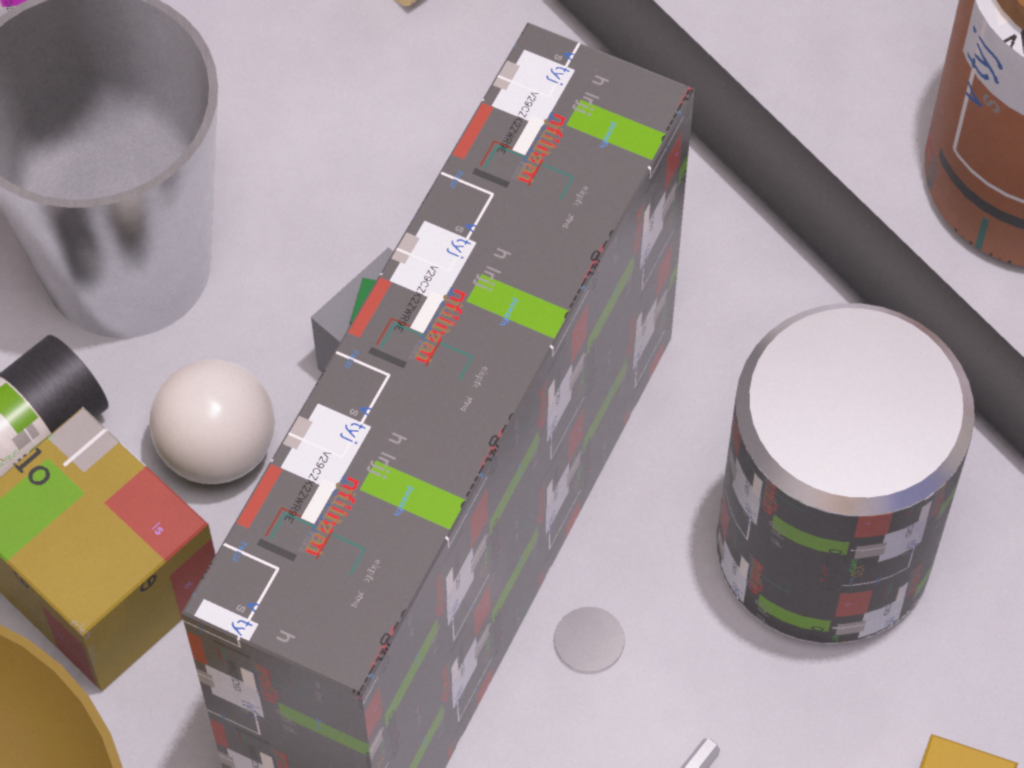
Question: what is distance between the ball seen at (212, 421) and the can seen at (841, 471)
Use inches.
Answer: 8.6 inches

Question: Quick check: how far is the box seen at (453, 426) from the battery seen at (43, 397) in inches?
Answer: 8.2 inches

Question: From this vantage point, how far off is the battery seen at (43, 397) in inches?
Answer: 38.7 inches

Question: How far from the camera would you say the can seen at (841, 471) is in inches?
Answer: 34.7 inches

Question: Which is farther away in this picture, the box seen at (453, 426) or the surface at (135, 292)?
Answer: the surface at (135, 292)

